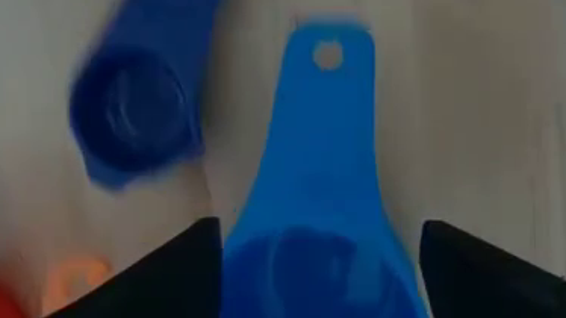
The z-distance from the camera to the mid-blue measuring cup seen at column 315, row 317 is 18.4 cm.
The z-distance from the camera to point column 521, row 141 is 17.7 cm.
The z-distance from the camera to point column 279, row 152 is 17.4 cm.
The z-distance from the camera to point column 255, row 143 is 20.2 cm.
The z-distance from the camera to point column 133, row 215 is 22.3 cm.
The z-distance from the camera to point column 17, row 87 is 22.4 cm.
